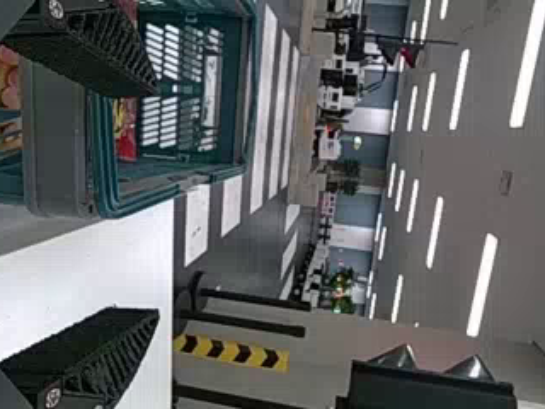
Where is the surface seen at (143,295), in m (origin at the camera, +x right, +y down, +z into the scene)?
(-0.198, 0.142, 0.587)

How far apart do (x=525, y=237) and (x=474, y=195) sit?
1503 mm

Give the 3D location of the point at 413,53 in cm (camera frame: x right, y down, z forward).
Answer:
(226.4, -243.0, 577.1)

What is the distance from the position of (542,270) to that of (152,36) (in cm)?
339.3

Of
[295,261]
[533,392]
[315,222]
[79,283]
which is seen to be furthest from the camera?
[315,222]

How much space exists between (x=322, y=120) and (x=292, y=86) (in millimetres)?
4053

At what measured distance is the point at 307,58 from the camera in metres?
6.510

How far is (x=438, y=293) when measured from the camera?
18.157 ft

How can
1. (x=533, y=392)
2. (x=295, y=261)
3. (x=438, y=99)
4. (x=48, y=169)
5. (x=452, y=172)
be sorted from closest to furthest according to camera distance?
(x=48, y=169), (x=533, y=392), (x=452, y=172), (x=438, y=99), (x=295, y=261)

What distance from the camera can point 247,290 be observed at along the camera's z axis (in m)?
4.619

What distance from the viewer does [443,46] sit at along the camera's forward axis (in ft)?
23.712

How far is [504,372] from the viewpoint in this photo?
2.410 m

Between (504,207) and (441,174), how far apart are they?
269.4 cm

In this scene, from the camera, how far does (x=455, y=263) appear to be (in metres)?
4.918

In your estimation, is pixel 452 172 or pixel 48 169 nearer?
pixel 48 169

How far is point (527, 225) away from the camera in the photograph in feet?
10.330

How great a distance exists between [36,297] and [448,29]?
8135mm

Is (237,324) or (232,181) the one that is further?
(232,181)

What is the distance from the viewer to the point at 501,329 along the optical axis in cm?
336.2

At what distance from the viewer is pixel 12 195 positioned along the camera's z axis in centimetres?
22.2

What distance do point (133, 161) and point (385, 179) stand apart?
1185.6 centimetres

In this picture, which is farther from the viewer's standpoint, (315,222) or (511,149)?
(315,222)

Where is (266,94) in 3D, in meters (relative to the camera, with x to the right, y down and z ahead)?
(-0.060, -1.260, 4.238)
